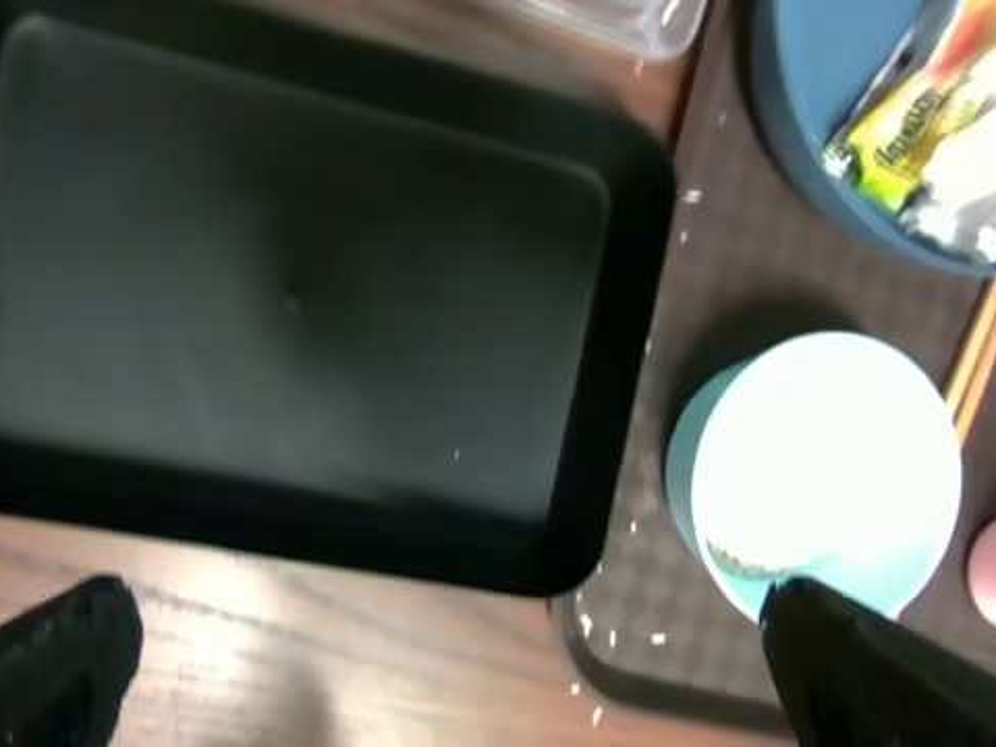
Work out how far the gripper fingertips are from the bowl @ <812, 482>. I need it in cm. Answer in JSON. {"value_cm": 26.7}
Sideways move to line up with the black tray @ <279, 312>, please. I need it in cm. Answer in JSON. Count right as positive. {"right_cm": -6.7}
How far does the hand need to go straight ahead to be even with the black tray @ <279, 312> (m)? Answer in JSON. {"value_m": 0.181}
